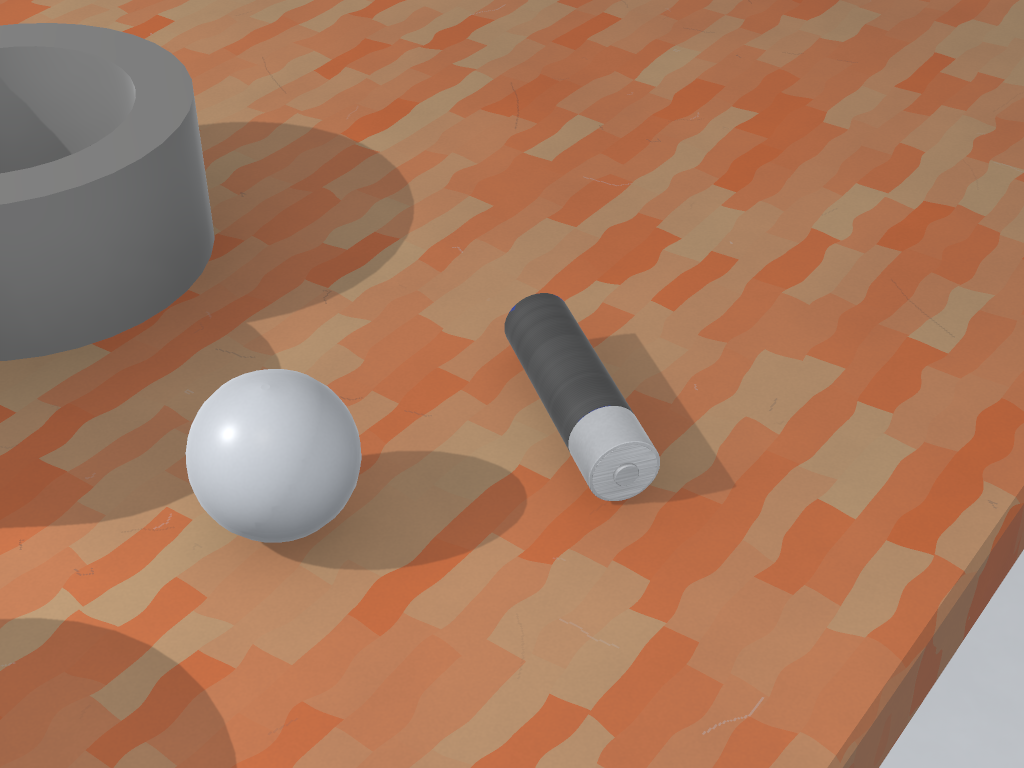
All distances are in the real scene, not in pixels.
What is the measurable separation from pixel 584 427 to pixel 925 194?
0.174 m

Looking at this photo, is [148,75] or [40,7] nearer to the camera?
[148,75]

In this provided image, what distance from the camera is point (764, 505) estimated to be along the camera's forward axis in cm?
37.2

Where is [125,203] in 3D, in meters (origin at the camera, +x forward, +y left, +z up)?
(0.410, 0.102, 0.048)

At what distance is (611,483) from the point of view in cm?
36.9

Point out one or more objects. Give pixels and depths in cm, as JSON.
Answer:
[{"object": "battery", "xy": [581, 398], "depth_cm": 37.7}]

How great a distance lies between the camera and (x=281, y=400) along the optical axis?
342mm

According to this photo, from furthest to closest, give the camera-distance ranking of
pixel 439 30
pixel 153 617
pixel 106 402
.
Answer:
1. pixel 439 30
2. pixel 106 402
3. pixel 153 617

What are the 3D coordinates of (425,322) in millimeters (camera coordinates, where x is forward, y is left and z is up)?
(432, 24, 17)

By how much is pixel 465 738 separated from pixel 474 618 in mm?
33

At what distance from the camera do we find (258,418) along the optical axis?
339 millimetres

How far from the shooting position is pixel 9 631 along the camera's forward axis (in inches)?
13.44

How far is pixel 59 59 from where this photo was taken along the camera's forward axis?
464mm

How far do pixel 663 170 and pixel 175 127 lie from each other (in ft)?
0.521

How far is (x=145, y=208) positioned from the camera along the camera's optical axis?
1.368ft

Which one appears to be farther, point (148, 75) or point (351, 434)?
point (148, 75)

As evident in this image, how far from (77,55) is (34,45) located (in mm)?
14

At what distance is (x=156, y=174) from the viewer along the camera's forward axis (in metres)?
0.417
